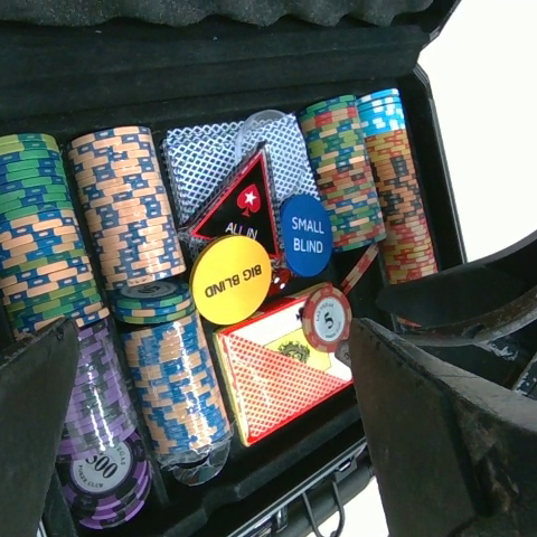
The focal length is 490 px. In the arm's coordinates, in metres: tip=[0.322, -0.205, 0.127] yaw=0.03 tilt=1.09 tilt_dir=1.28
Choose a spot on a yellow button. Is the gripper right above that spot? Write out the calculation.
Yellow button: pixel (233, 263)
Going straight down, the gripper lands at: (119, 331)
Gap right in the picture ≈ 0.058 m
Gap up in the picture ≈ 0.035 m
Picture right, in the arm's axes = (cos(yaw), sin(yaw)) = (cos(0.03), sin(0.03)) = (1.000, 0.030)
Picture up, in the arm's axes = (-sin(yaw), cos(yaw)) = (-0.030, 1.000)
Move = gap right × picture right + gap up × picture up = 0.058 × (1.000, 0.030) + 0.035 × (-0.030, 1.000) = (0.057, 0.037) m
Target = tip + move = (0.322, -0.205) + (0.057, 0.037) = (0.379, -0.168) m
Distance to move = √(0.057² + 0.037²) = 0.068 m
Lined up (within 0.02 m)? 0.068 ≥ 0.02, so no
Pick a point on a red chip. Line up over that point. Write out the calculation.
Red chip: pixel (324, 318)
Going straight down, the gripper lands at: (119, 331)
Gap right in the picture ≈ 0.130 m
Gap up in the picture ≈ 0.009 m
Picture right, in the arm's axes = (cos(yaw), sin(yaw)) = (cos(0.03), sin(0.03)) = (1.000, 0.030)
Picture up, in the arm's axes = (-sin(yaw), cos(yaw)) = (-0.030, 1.000)
Move = gap right × picture right + gap up × picture up = 0.130 × (1.000, 0.030) + 0.009 × (-0.030, 1.000) = (0.130, 0.013) m
Target = tip + move = (0.322, -0.205) + (0.130, 0.013) = (0.452, -0.192) m
Distance to move = √(0.130² + 0.013²) = 0.131 m
Already lined up (within 0.02 m)? 0.131 ≥ 0.02, so no
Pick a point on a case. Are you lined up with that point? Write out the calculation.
Case: pixel (67, 67)
Going straight down, the gripper lands at: (119, 331)
Gap right in the picture ≈ -0.037 m
Gap up in the picture ≈ 0.099 m
Picture right, in the arm's axes = (cos(yaw), sin(yaw)) = (cos(0.03), sin(0.03)) = (1.000, 0.030)
Picture up, in the arm's axes = (-sin(yaw), cos(yaw)) = (-0.030, 1.000)
Move = gap right × picture right + gap up × picture up = -0.037 × (1.000, 0.030) + 0.099 × (-0.030, 1.000) = (-0.040, 0.098) m
Target = tip + move = (0.322, -0.205) + (-0.040, 0.098) = (0.282, -0.107) m
Distance to move = √((-0.040)² + 0.098²) = 0.106 m
Lined up (within 0.02 m)? 0.106 ≥ 0.02, so no
